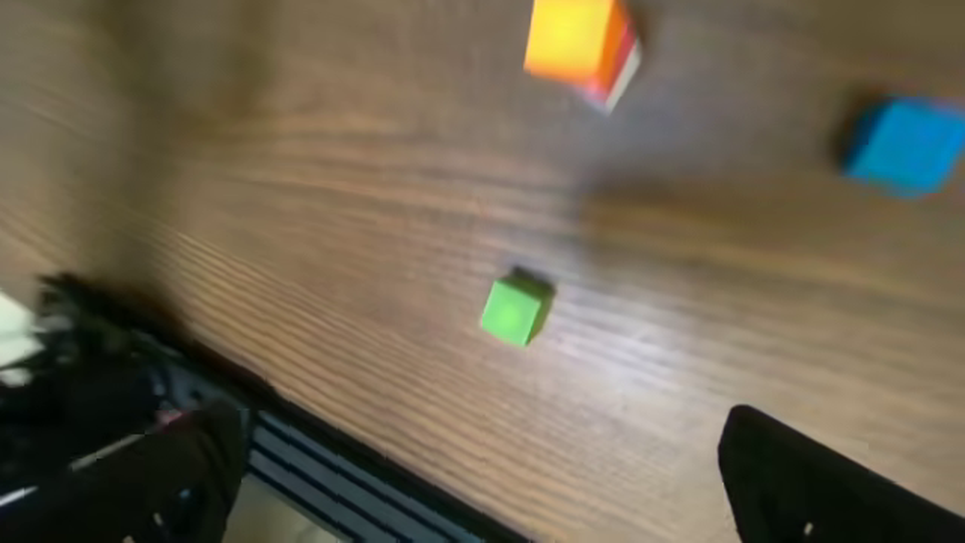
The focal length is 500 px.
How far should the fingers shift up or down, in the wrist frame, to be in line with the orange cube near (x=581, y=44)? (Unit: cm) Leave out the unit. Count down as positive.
-6.5
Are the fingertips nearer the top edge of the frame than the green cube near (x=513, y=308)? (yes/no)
No
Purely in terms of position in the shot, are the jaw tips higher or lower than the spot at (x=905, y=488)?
Higher
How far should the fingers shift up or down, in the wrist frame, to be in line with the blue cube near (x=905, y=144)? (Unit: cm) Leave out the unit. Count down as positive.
-3.3
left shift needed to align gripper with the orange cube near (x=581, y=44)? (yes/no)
No
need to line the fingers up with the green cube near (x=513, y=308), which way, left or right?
right
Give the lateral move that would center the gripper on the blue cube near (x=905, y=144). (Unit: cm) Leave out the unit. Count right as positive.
+14.7
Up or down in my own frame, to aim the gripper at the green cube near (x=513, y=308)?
down
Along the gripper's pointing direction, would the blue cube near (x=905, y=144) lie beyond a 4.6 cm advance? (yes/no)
Yes
